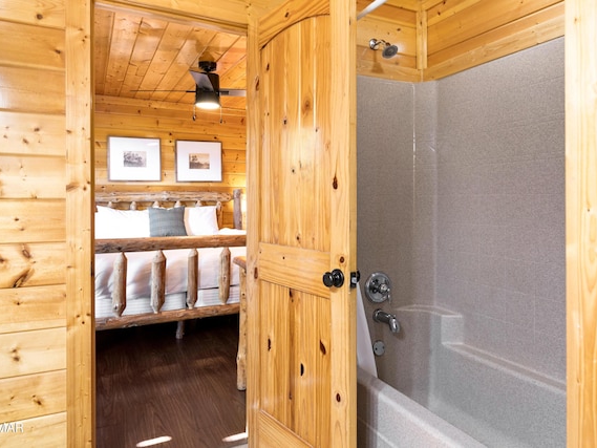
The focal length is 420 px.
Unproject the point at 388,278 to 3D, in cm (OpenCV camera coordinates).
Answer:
(51, 31, 236)

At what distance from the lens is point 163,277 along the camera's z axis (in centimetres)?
347

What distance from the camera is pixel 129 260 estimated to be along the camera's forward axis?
349 centimetres

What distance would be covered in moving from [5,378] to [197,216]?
3.69m

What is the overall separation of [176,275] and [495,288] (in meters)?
2.51

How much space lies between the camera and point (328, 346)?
1565 millimetres

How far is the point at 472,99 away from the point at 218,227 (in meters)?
3.83

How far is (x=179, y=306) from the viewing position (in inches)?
144

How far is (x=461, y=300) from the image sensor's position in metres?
2.38

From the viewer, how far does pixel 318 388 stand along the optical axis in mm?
1616

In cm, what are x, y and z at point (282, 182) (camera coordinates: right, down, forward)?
(-7, -18, 184)

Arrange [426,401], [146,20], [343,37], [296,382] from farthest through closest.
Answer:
[146,20]
[426,401]
[296,382]
[343,37]

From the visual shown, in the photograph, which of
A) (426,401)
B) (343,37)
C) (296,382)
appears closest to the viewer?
(343,37)

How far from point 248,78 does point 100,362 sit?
8.41 feet

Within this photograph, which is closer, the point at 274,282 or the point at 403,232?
the point at 274,282

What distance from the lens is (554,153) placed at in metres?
1.90

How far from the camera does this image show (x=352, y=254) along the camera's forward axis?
1476 millimetres

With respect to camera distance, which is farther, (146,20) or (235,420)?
(146,20)

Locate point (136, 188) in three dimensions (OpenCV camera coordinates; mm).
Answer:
(-2017, -446, 5349)

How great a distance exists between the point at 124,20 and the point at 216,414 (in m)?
2.72

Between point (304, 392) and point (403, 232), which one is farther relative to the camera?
point (403, 232)

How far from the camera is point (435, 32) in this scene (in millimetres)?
2503

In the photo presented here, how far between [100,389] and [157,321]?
2.47 feet
